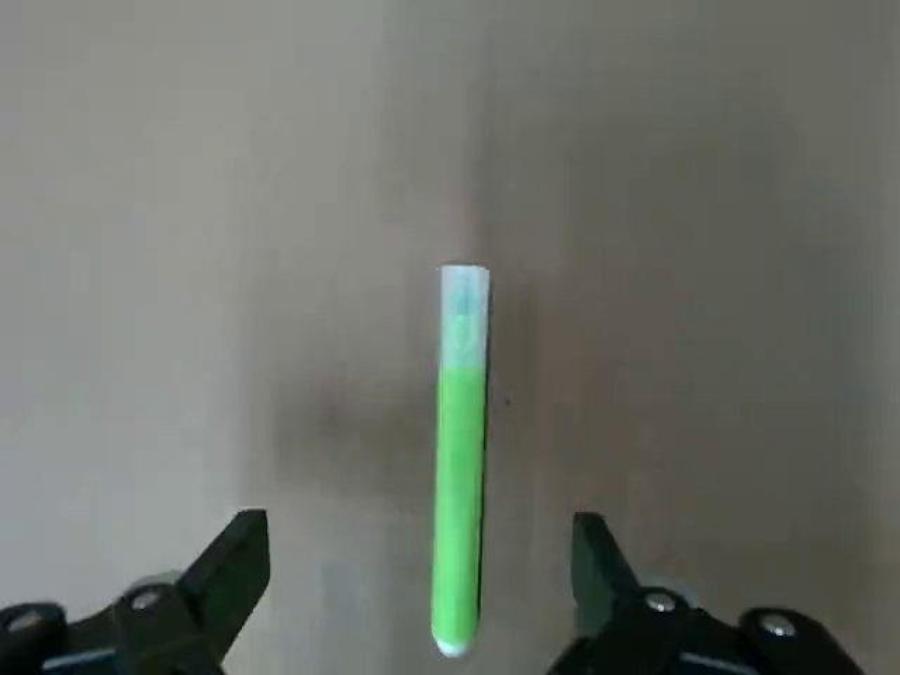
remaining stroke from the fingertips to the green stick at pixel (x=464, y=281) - 2.5 centimeters
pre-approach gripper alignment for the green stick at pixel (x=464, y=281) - 1.2 centimeters to the right and 6.8 centimeters up
